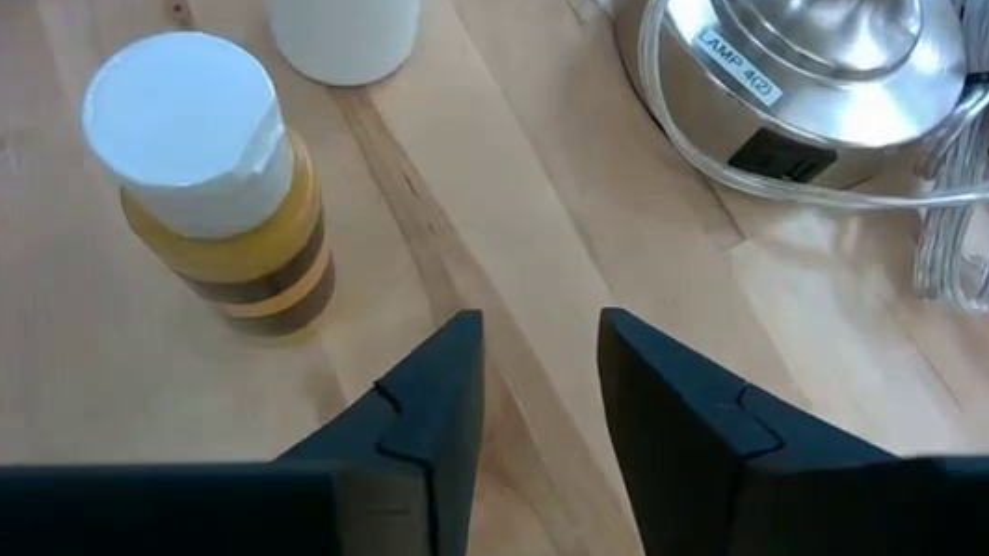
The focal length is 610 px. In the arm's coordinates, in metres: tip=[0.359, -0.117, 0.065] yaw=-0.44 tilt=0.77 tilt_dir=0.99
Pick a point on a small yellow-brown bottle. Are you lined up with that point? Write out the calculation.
Small yellow-brown bottle: pixel (210, 186)
Spot straight below the gripper: (498, 402)
Offset right in the picture ≈ -0.055 m
Offset up in the picture ≈ 0.015 m
Picture right, in the arm's axes = (cos(yaw), sin(yaw)) = (cos(-0.44), sin(-0.44)) = (0.905, -0.426)
Picture up, in the arm's axes = (-sin(yaw), cos(yaw)) = (0.426, 0.905)
Move = offset right × picture right + offset up × picture up = -0.055 × (0.905, -0.426) + 0.015 × (0.426, 0.905) = (-0.043, 0.037) m
Target = tip + move = (0.359, -0.117) + (-0.043, 0.037) = (0.316, -0.080) m
Distance to move = √((-0.043)² + 0.037²) = 0.057 m
Lined up (within 0.02 m)? 0.057 ≥ 0.02, so no
